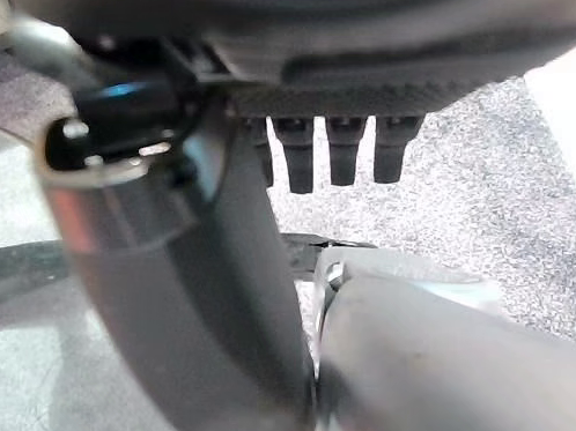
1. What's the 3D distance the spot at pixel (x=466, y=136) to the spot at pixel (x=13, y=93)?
Around 0.65 m, point to point.
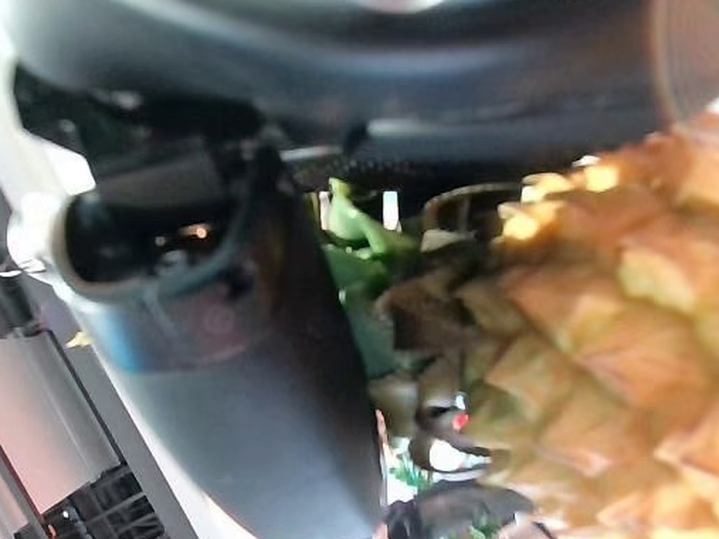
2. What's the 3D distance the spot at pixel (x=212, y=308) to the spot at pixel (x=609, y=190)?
Around 0.09 m, point to point.
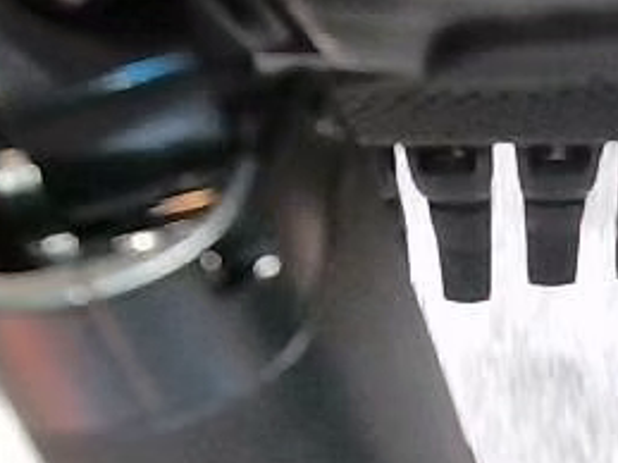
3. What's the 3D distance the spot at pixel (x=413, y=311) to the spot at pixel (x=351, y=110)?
Around 0.02 m, point to point.
